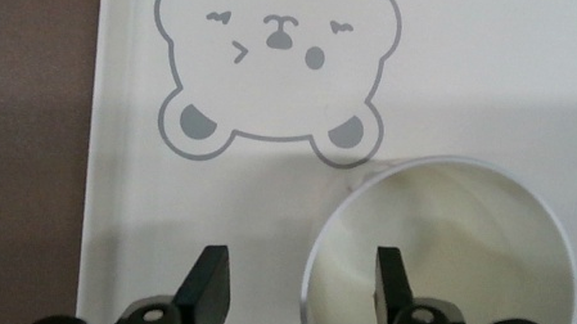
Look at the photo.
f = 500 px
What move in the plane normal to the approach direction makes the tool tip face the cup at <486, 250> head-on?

2.8 inches right, 0.0 inches up

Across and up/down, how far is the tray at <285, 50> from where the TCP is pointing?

0.4 inches left, 3.1 inches up

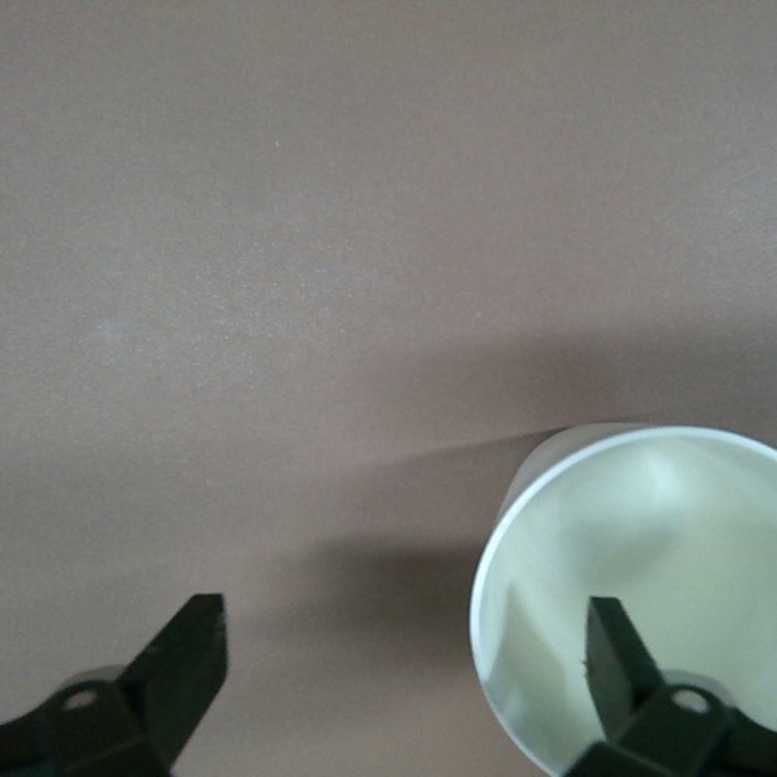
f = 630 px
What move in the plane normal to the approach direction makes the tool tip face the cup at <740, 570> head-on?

3.5 inches right, 0.6 inches up

